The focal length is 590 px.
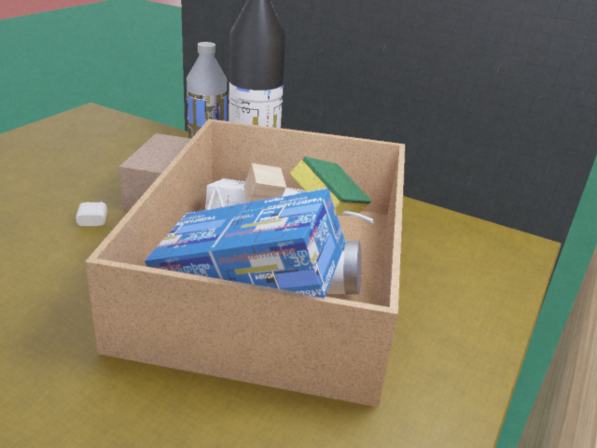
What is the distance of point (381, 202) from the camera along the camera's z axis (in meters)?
0.916

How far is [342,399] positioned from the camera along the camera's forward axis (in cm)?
59.5

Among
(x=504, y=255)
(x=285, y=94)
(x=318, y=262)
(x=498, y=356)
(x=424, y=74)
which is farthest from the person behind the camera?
(x=285, y=94)

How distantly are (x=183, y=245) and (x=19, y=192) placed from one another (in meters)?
0.462

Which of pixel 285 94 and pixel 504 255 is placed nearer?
pixel 504 255

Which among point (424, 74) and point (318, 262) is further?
point (424, 74)

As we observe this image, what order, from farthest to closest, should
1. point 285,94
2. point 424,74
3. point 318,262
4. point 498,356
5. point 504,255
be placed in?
1. point 285,94
2. point 424,74
3. point 504,255
4. point 498,356
5. point 318,262

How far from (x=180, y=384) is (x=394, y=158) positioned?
46.3cm

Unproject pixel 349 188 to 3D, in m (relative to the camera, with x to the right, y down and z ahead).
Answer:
(0.063, -0.045, 0.737)

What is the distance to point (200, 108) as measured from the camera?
1.019m

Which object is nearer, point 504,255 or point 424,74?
point 504,255

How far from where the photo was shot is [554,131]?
3.778 feet

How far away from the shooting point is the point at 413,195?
1.358m

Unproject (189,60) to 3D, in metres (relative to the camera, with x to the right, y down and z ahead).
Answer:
(-0.279, -0.420, 1.504)

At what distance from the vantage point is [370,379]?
0.575 meters

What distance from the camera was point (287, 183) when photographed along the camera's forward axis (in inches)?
36.52

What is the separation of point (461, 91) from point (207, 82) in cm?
52.9

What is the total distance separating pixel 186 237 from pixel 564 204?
2.920 feet

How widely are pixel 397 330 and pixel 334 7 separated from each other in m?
0.816

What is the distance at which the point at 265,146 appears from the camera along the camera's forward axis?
902 millimetres

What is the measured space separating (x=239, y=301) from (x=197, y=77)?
1.839ft

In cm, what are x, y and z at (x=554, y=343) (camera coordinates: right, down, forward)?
(86.1, 40.3, 200.4)

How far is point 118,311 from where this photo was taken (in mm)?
588
